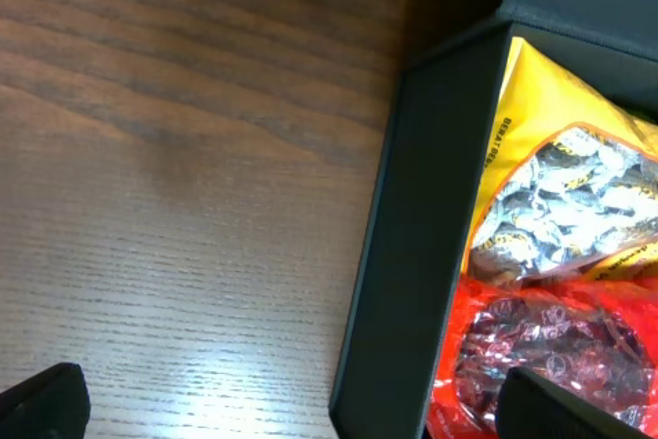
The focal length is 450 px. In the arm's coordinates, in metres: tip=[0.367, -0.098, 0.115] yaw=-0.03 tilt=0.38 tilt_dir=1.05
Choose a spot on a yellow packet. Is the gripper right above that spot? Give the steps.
Yellow packet: pixel (603, 188)
Going straight down, the gripper lands at: (238, 269)
Offset right in the image ≈ 0.132 m
Offset up in the image ≈ 0.042 m
Image right, in the arm's axes = (cos(yaw), sin(yaw)) = (cos(-0.03), sin(-0.03)) = (1.000, -0.030)
Image up, in the arm's axes = (-sin(yaw), cos(yaw)) = (0.030, 1.000)
Move = offset right × image right + offset up × image up = 0.132 × (1.000, -0.030) + 0.042 × (0.030, 1.000) = (0.133, 0.038) m
New position = tip + move = (0.367, -0.098) + (0.133, 0.038) = (0.500, -0.060) m
Distance to move = √(0.133² + 0.038²) = 0.138 m
Lined up (within 0.02 m)? 0.138 ≥ 0.02, so no
